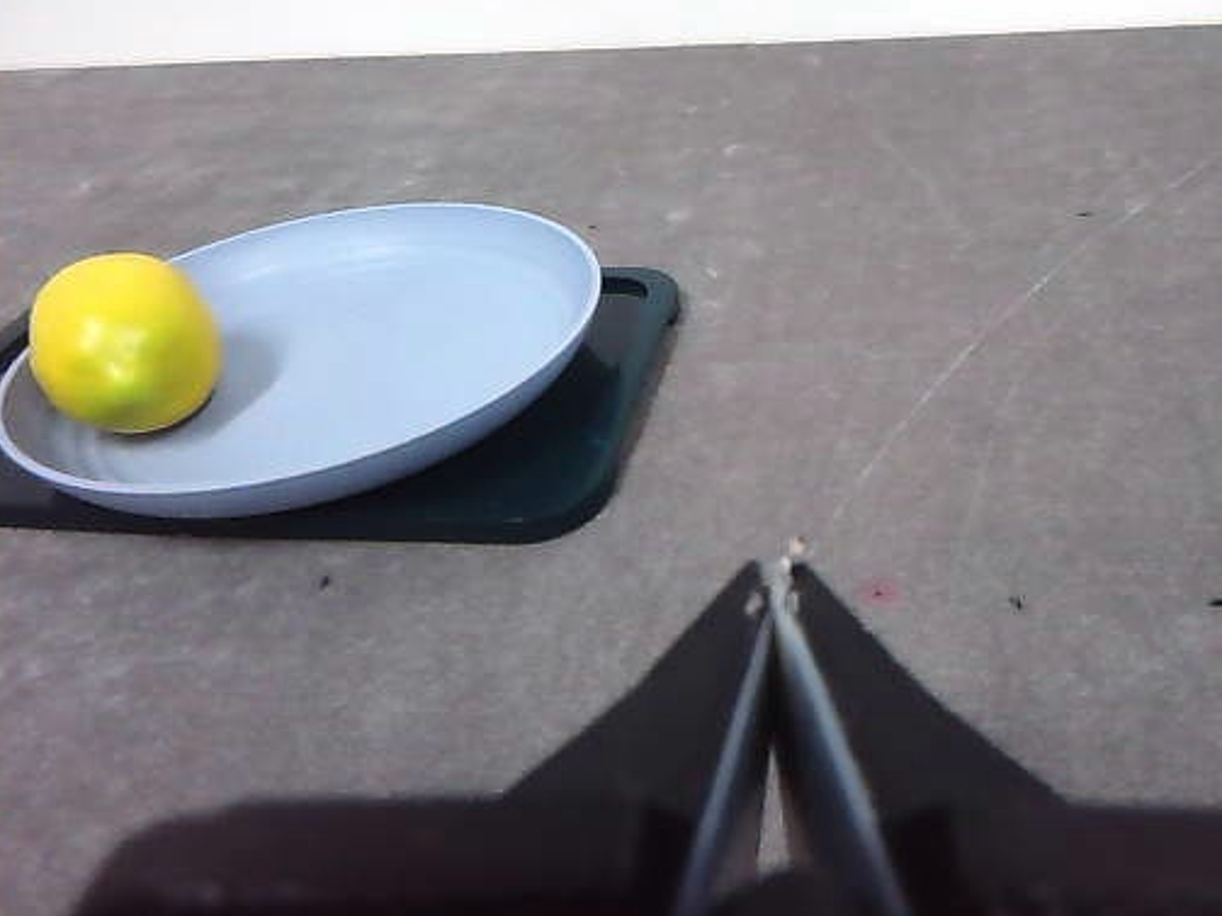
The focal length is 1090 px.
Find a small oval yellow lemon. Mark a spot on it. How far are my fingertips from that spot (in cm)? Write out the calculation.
Where the fingertips would meet: at (783, 641), depth ≈ 12.3 cm
Small oval yellow lemon: at (125, 338), depth ≈ 34.5 cm
Forward = object depth − fingertip depth = 34.5 − 12.3 = 22.2 cm
Right of the fingertips ≈ -20.4 cm
Down from the fingertips ≈ -4.2 cm
Total distance = √(forward² + right² + down²) = √(22.2² + (-20.4)² + (-4.2)²) = 30.4 cm
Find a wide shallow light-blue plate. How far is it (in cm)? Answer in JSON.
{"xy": [392, 324], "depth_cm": 42.3}
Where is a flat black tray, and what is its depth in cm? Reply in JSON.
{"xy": [550, 467], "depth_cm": 35.2}
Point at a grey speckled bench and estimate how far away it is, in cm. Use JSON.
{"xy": [1075, 409], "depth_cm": 36.9}
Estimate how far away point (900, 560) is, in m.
0.313
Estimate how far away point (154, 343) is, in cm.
35.0
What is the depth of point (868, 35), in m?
0.743
